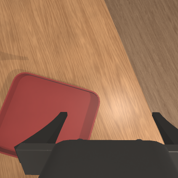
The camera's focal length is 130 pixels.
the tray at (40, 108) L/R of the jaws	left
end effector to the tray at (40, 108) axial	0.133 m
